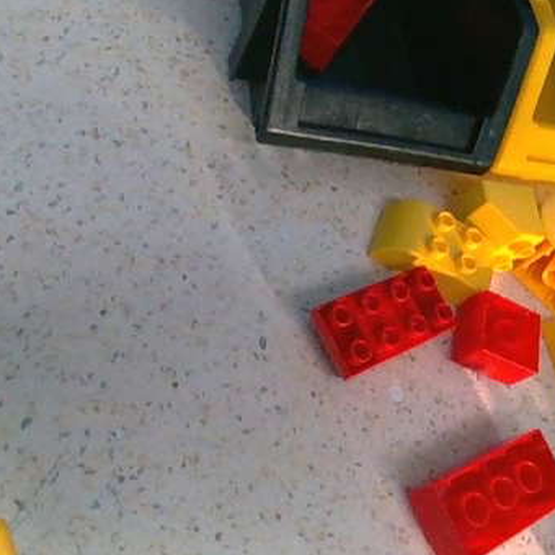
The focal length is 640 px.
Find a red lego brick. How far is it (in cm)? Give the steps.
Pixel: (390, 315)
Endpoints: (369, 286), (400, 353)
Apparent span = sqrt((400 - 369)^2 + (353 - 286)^2) = 74 px
Physical span: about 3.0 cm
Depth = focal length * physical span / apparent span = 640 * 3.0 / 74 = 25.9 cm
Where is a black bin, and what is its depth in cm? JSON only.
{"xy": [395, 77], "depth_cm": 34.7}
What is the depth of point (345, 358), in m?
0.252
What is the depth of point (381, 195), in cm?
31.8
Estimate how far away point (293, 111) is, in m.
0.262
